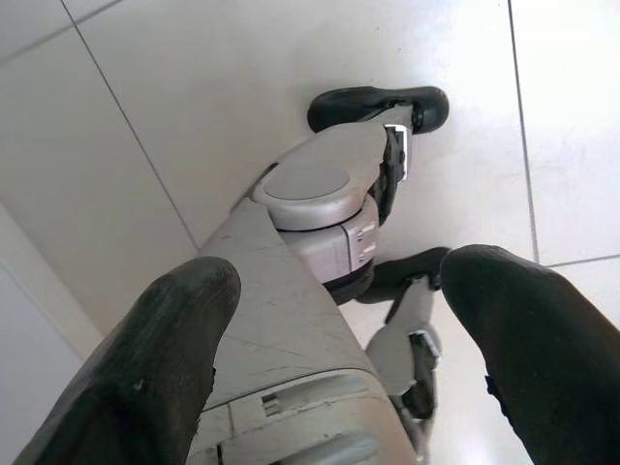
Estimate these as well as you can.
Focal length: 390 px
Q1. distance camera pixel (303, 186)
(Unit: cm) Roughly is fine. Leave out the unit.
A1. 24

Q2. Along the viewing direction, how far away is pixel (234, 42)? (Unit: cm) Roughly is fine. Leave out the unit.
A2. 55

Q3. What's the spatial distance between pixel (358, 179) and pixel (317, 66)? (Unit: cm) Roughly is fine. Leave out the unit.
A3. 35

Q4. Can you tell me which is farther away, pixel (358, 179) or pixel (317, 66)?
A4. pixel (317, 66)

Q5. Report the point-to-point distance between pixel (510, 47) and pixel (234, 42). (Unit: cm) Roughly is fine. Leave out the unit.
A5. 36

